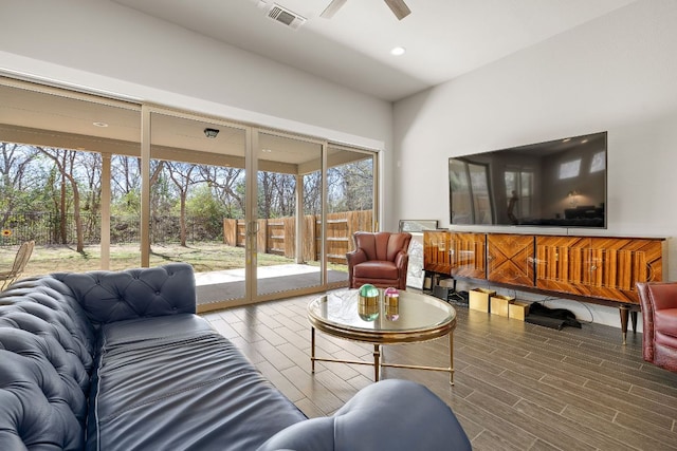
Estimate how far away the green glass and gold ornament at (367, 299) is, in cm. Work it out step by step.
Endpoints: (368, 283), (368, 320)
Physical size ≈ 25.7 cm
Size in the image = 320 - 283 = 37 px
Focal length ≈ 310 px
Depth = focal length × physical size / size in the image = 310 × 25.7 / 37 = 215.3 cm
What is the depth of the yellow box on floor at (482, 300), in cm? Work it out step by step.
Endpoints: (468, 293), (495, 293)
Physical size ≈ 33.8 cm
Size in the image = 495 - 468 = 27 px
Depth = focal length × physical size / size in the image = 310 × 33.8 / 27 = 388.1 cm
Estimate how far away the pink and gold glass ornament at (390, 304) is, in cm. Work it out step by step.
Endpoints: (391, 287), (391, 320)
Physical size ≈ 23.8 cm
Size in the image = 320 - 287 = 33 px
Depth = focal length × physical size / size in the image = 310 × 23.8 / 33 = 223.6 cm
